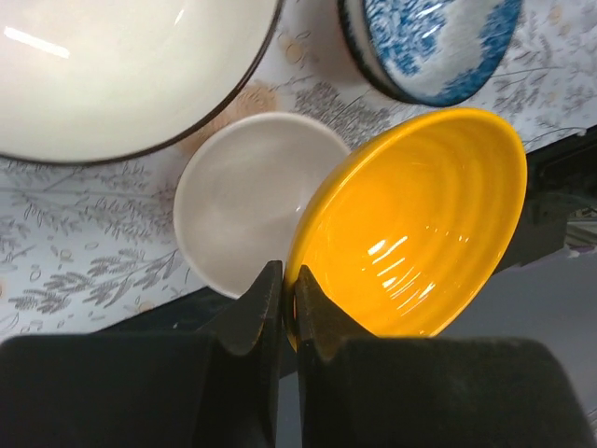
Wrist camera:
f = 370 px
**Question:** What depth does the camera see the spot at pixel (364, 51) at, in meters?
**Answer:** 0.183

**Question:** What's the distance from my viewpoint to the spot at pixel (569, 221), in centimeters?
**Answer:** 40.2

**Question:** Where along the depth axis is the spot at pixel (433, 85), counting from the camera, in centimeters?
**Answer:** 22.4

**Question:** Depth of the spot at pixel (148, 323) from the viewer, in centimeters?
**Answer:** 27.6

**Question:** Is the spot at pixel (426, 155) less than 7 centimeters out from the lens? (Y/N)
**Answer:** N

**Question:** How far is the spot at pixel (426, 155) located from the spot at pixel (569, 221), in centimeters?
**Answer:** 34.1

